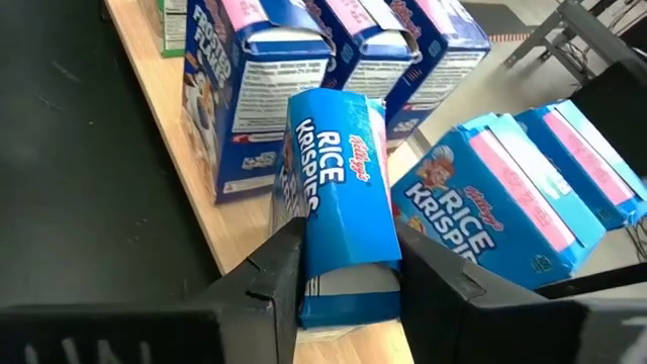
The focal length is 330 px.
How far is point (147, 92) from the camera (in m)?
0.24
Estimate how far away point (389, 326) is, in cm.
20.9
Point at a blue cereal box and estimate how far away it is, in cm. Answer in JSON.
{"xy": [483, 195], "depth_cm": 14.1}
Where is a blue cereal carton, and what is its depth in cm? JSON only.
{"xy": [608, 185], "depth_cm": 16.1}
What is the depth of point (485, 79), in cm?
222.0
